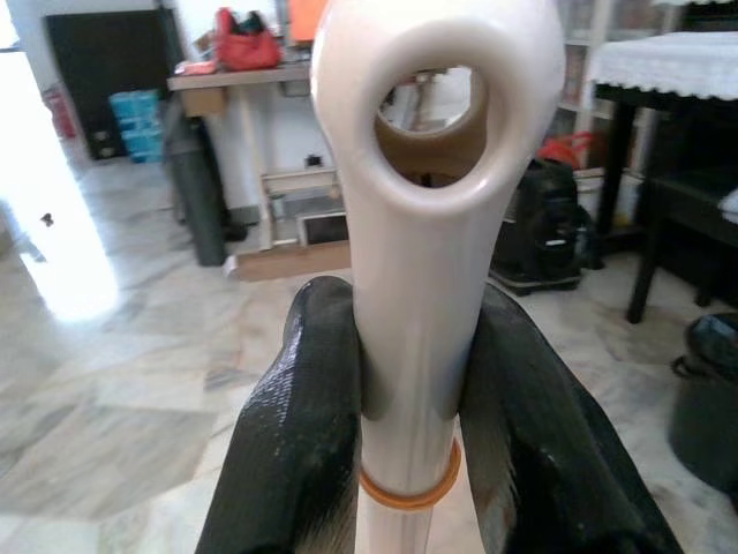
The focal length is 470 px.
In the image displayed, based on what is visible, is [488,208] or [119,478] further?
[119,478]

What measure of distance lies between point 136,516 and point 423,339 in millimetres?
1076

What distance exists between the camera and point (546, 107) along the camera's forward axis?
61mm

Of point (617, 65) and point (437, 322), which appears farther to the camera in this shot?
point (617, 65)

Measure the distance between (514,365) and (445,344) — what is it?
1.1 centimetres

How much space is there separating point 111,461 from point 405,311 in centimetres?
119.8

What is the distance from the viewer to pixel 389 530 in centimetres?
11.6

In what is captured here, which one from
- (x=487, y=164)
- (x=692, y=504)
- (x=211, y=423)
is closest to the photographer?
(x=487, y=164)

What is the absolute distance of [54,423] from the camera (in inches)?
44.80

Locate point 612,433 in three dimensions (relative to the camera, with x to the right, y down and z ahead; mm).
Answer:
(33, 22, 64)

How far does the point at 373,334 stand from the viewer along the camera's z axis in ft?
0.25

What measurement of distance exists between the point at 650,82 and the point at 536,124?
145.0cm

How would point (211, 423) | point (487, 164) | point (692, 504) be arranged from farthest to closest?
point (211, 423) → point (692, 504) → point (487, 164)

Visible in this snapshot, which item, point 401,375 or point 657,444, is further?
point 657,444

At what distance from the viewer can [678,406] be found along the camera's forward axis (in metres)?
0.94

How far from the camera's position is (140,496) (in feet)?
3.14

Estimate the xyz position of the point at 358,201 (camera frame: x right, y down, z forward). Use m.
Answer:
(-0.002, -0.010, 0.062)

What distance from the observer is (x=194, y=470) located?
100.2 cm

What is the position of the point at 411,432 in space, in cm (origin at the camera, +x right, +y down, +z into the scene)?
(0.7, 2.9, 8.9)

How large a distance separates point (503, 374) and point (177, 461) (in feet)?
3.69

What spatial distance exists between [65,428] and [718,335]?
1446mm

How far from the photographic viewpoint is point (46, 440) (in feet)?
3.58

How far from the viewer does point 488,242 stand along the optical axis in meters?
0.07
